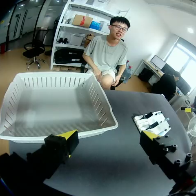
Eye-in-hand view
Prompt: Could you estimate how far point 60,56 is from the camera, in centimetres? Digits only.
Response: 150.0

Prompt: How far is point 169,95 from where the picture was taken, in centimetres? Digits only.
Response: 140.1

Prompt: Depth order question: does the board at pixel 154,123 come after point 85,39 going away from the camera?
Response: Nope.

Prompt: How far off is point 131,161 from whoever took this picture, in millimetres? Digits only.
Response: 214

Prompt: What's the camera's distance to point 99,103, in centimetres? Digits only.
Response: 29.8

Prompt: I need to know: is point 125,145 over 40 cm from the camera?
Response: Nope.

